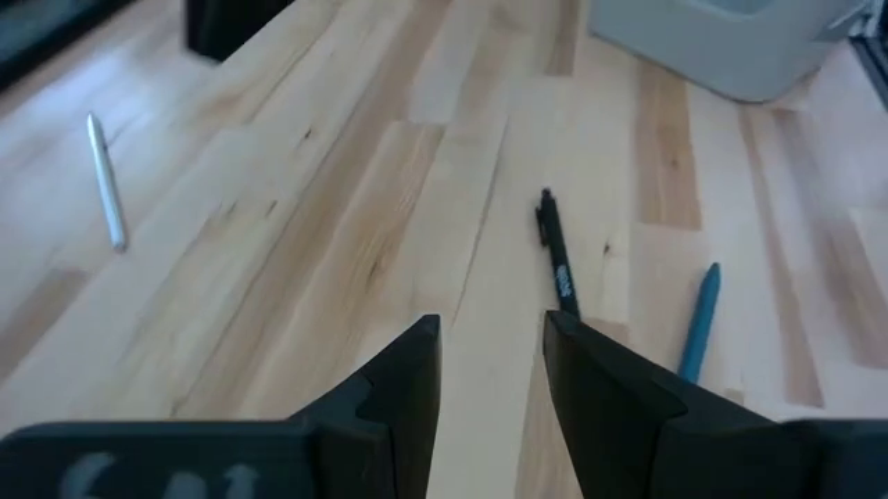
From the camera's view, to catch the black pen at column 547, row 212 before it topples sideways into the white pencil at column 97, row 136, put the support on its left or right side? left
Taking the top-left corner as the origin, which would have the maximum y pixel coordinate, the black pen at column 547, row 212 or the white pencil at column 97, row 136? the black pen
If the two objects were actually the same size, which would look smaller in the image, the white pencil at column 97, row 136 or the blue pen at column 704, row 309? the white pencil
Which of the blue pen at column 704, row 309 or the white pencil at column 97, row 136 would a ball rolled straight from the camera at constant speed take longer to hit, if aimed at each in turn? the white pencil
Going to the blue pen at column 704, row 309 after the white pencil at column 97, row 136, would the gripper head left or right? right
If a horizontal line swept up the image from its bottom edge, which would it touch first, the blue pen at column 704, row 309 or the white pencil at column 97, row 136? the blue pen
